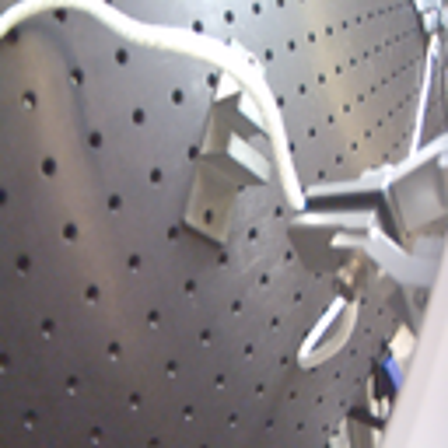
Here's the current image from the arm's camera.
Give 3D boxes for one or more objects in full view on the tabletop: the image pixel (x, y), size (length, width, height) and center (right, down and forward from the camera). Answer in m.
gray metal bracket: [225, 162], [0.068, 0.030, 0.028], [0.005, -0.027, 0.194] m

